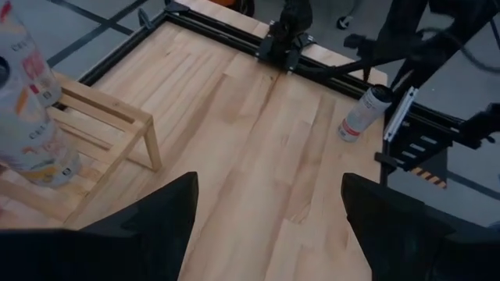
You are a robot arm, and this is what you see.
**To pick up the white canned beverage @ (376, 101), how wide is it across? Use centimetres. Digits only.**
5.3

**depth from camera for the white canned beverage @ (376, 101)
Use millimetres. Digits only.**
539

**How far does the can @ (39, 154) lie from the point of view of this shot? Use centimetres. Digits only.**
24.8

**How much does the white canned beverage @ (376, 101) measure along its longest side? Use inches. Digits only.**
6.6

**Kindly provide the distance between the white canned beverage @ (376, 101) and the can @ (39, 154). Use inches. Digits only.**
22.4

